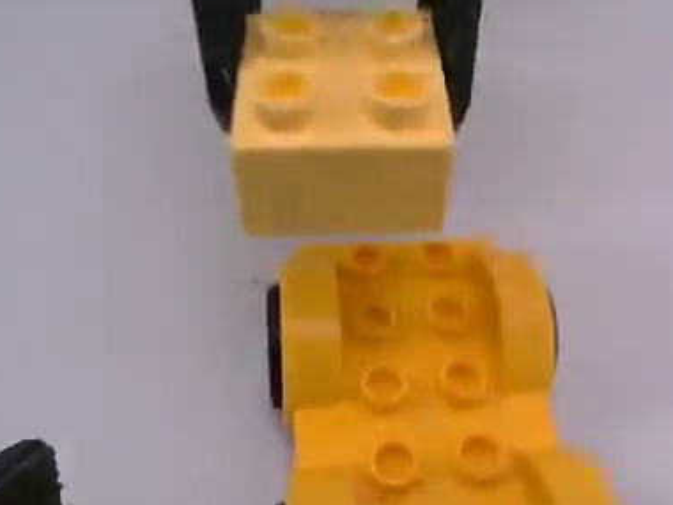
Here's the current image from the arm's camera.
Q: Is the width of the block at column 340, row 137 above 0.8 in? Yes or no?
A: yes
